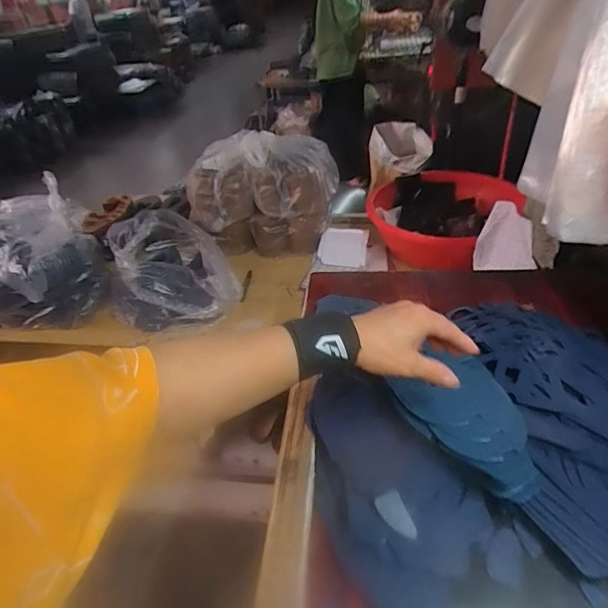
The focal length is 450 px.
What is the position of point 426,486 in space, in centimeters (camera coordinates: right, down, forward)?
(11.1, 16.5, 40.4)

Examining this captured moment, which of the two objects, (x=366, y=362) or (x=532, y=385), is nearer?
(x=366, y=362)

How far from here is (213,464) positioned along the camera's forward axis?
1269 mm

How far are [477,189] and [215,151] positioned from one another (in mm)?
768

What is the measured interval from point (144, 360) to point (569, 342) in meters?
0.487

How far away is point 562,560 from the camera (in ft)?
1.234

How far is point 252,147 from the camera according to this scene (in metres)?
1.199

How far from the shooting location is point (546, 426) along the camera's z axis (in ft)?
1.458

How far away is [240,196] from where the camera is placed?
1.199 m

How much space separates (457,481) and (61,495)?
0.329 m

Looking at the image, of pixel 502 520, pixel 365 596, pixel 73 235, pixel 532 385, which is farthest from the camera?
pixel 73 235

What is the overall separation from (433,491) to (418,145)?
99.74 inches

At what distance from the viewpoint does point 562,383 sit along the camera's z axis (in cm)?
47.5

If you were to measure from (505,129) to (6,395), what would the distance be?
204.0 cm

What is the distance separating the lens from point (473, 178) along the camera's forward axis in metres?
1.309

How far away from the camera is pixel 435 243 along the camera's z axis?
1062 millimetres

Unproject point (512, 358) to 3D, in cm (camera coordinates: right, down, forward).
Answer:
(23.8, 6.2, 51.0)

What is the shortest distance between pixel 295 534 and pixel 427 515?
11.8 centimetres

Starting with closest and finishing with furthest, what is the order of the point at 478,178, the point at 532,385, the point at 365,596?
the point at 365,596
the point at 532,385
the point at 478,178

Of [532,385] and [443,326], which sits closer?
[443,326]

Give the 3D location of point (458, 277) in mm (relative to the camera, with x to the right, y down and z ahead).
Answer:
(269, -46, 778)

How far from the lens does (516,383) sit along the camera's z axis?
0.486 m

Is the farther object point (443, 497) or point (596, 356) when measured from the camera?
point (596, 356)
